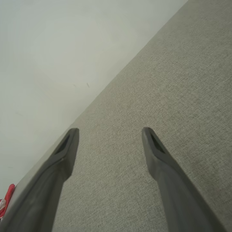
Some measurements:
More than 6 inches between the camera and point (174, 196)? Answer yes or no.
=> No
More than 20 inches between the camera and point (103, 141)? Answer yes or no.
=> No
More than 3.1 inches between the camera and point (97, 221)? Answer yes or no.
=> Yes
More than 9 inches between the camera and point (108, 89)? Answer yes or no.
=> Yes
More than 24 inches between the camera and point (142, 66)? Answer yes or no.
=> No
